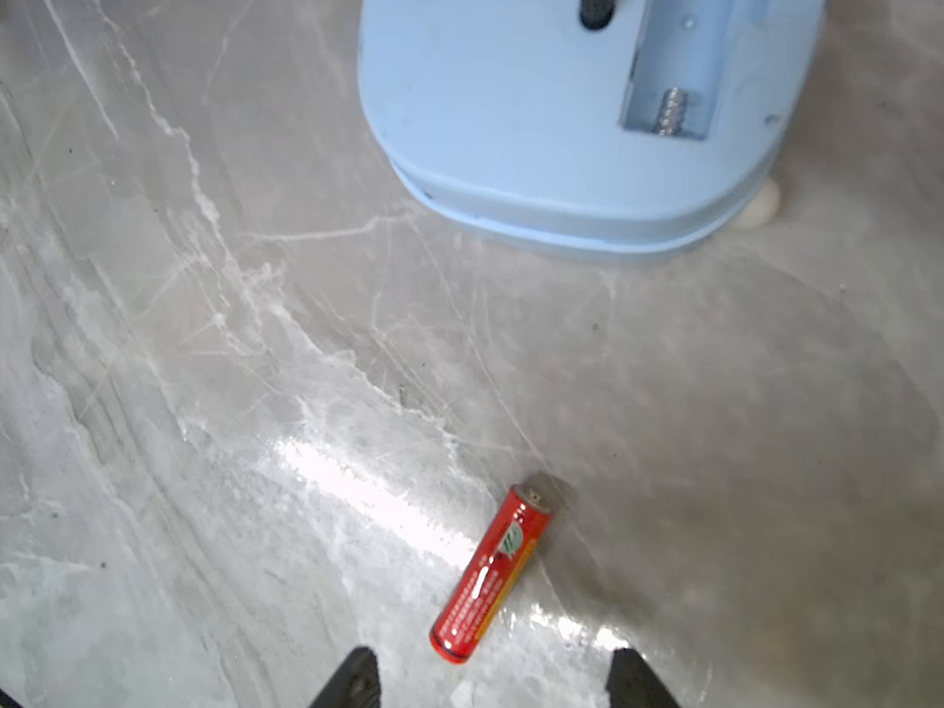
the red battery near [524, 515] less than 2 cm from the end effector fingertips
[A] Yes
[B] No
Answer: [B] No
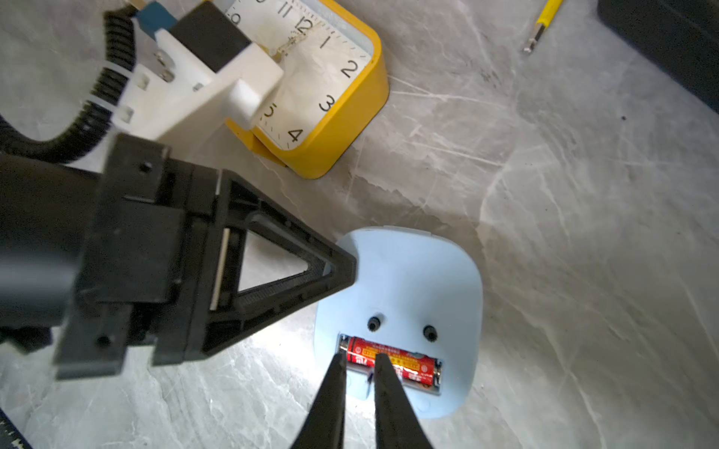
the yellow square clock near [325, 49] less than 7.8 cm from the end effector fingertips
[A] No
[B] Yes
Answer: [A] No
